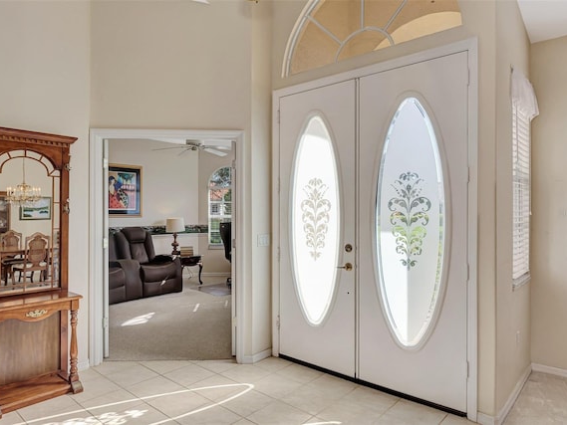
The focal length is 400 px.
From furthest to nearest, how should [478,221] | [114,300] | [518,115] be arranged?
[114,300] → [518,115] → [478,221]

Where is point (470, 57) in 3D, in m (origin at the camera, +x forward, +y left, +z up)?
(2.60, -1.21, 1.01)

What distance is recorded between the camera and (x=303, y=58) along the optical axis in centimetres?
365

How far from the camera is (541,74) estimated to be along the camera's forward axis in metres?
3.54

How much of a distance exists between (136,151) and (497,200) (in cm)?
675

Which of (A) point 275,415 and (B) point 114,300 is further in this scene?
(B) point 114,300

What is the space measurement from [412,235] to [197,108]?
2171 mm

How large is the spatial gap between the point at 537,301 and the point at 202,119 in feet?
11.2

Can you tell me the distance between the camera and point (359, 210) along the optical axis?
3186mm

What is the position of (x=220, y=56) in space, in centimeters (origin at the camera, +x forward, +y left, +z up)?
(364, 58, 143)

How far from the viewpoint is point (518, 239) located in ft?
10.6

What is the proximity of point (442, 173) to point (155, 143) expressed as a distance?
6.44m

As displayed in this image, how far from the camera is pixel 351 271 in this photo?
10.6 feet

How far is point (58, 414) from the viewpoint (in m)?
2.70

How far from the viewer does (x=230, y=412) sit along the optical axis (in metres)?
2.76

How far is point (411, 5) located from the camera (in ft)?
9.76

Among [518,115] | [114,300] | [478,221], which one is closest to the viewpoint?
[478,221]

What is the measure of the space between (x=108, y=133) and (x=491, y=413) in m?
3.65

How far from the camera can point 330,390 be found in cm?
310

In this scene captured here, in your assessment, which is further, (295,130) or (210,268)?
(210,268)

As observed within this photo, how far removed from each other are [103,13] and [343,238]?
9.54 feet

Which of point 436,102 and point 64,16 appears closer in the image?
point 436,102

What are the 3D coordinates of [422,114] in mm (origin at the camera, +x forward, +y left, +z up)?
(2845, -981, 692)
